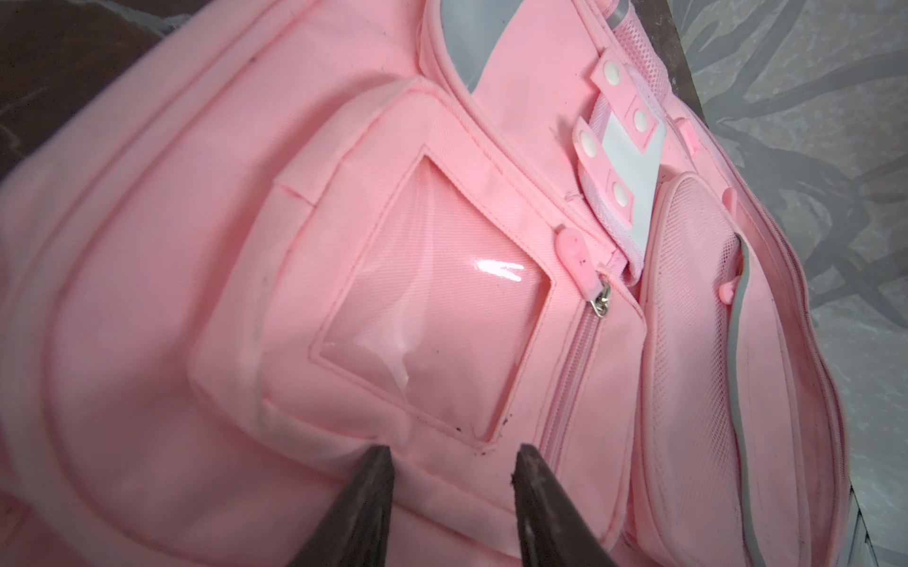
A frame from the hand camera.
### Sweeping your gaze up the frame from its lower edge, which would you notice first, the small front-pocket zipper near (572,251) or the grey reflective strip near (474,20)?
The small front-pocket zipper

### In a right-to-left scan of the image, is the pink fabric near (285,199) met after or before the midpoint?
After

